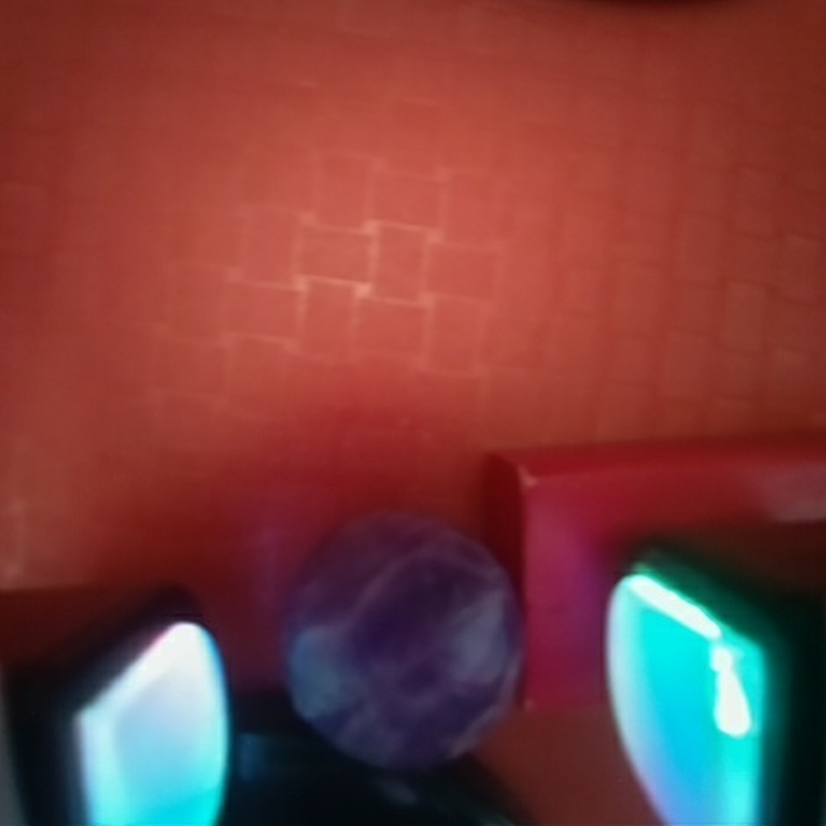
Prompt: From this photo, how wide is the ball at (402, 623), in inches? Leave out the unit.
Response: 0.9

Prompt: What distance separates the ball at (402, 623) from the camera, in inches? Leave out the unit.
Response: 2.1

